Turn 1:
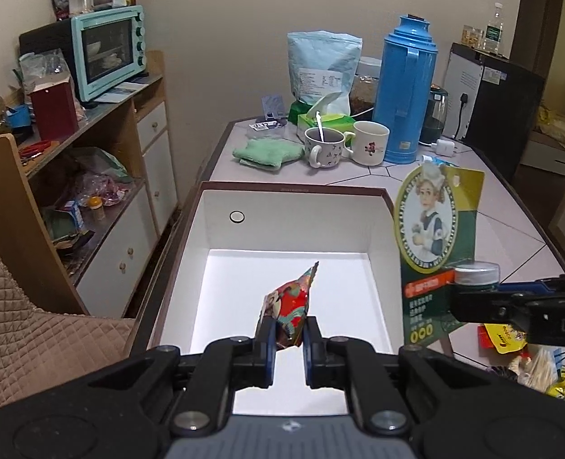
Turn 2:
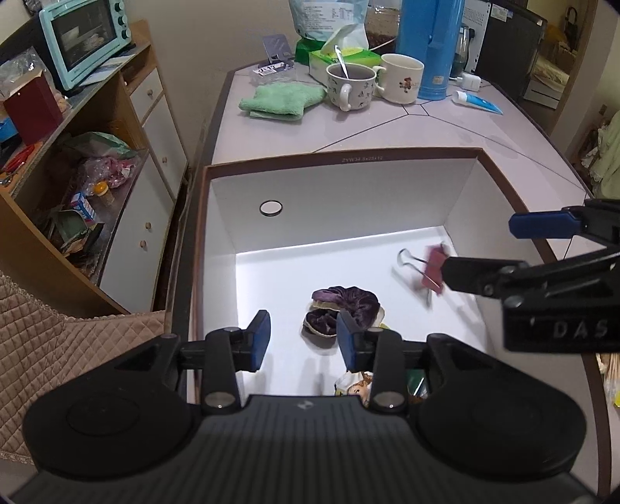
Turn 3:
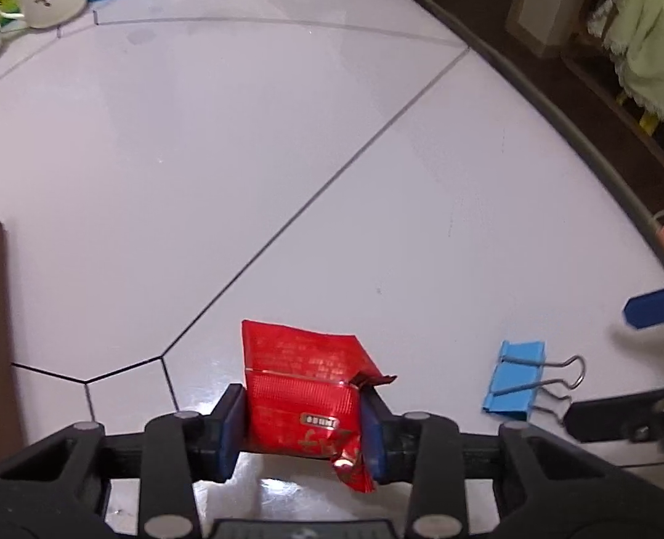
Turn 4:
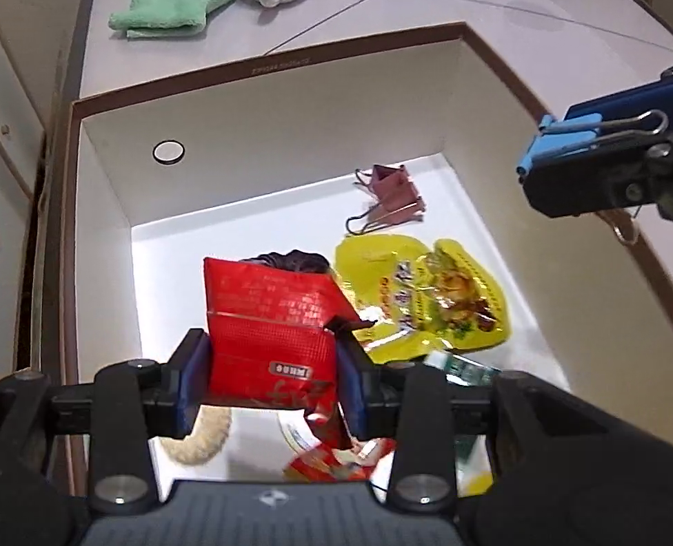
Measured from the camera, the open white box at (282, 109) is 30.2 centimeters away.
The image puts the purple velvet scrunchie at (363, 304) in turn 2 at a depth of 23.0 centimeters.
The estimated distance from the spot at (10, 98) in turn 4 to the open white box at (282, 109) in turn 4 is 116.3 centimeters.
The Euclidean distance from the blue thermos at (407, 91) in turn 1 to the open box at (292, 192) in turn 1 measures 42.4 centimeters.
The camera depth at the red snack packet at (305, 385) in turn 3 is 14.1 centimeters.
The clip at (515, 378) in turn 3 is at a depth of 21.5 centimeters.
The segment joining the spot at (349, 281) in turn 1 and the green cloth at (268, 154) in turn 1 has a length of 35.5 centimeters.
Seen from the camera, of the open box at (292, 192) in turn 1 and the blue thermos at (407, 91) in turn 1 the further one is the blue thermos.
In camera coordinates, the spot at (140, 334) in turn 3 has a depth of 22.5 centimeters.
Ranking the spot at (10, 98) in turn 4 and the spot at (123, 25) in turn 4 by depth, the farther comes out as the spot at (10, 98) in turn 4.
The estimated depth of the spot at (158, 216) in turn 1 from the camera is 142.1 centimeters.
